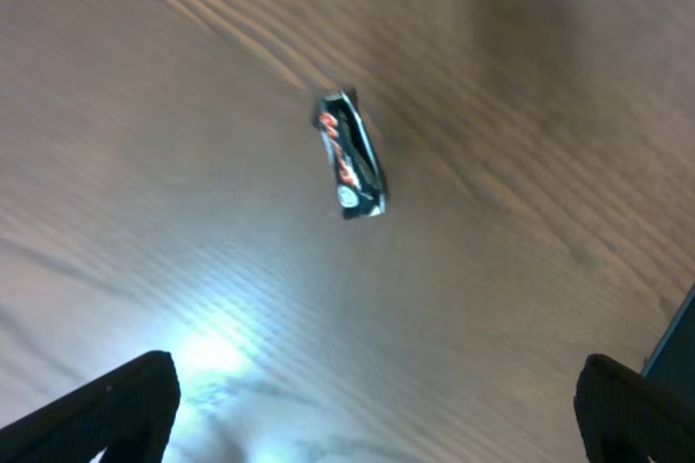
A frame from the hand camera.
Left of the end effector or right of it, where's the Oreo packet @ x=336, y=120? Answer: left
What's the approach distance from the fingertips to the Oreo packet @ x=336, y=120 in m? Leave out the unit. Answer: 0.199
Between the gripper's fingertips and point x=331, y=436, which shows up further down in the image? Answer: point x=331, y=436
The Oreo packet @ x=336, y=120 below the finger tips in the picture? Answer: no
